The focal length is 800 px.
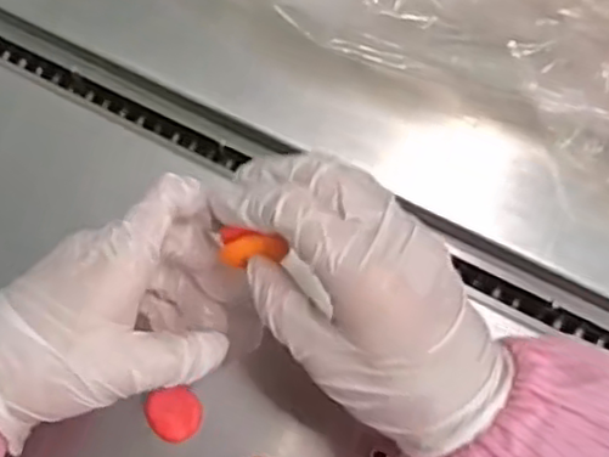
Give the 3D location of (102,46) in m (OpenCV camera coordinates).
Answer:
(-0.127, -0.115, 0.487)

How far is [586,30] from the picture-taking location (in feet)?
1.423

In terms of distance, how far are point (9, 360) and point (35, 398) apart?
0.017 m

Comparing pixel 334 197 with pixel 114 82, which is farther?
pixel 114 82

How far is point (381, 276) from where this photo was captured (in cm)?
27.8

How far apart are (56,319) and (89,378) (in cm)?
2.6

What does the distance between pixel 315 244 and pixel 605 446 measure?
12.0cm

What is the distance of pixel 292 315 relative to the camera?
11.87 inches

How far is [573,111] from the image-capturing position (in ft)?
1.467

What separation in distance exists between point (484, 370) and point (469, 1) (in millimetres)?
211

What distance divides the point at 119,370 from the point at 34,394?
32 mm

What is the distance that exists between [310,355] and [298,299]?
0.070ft

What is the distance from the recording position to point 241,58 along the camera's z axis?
0.469 m

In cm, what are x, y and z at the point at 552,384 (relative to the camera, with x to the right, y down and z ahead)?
(8.7, 5.6, 30.0)

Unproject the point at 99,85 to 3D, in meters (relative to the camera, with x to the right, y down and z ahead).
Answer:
(-0.132, -0.092, 0.495)

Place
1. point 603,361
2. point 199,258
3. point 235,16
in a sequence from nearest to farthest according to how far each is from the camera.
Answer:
point 603,361
point 199,258
point 235,16

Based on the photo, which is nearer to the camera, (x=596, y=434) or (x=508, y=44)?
(x=596, y=434)

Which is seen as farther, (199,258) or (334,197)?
(199,258)

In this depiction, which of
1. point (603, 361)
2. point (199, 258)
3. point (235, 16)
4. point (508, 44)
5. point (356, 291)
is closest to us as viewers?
point (356, 291)

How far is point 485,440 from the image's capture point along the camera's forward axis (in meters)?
0.290

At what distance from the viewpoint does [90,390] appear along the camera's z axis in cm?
29.4

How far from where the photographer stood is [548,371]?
305 mm

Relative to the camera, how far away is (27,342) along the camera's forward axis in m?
0.286
